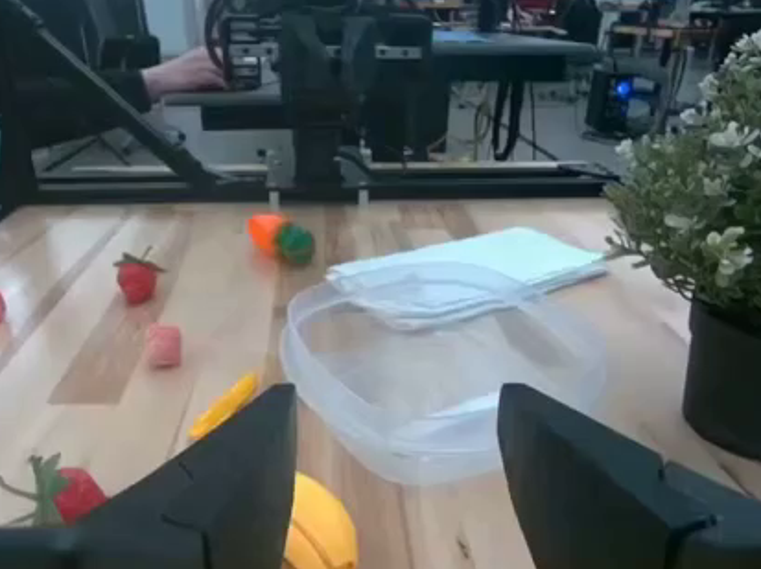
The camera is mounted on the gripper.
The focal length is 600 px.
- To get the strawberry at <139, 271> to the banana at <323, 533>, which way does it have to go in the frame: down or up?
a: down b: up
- a
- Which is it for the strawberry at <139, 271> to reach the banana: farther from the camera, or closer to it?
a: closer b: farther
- a
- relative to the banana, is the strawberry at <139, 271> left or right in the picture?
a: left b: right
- a
